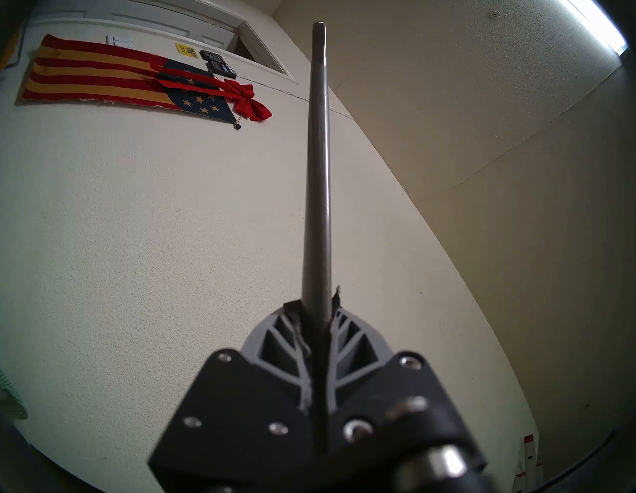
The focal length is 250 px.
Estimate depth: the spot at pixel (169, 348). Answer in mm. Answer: 438 millimetres
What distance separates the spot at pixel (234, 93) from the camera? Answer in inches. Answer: 38.9 inches
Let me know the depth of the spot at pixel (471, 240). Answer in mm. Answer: 1710 millimetres
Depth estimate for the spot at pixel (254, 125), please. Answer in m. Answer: 1.013 metres
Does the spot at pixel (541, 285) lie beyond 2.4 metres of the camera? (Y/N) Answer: N
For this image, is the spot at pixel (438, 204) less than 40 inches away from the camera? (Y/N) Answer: N
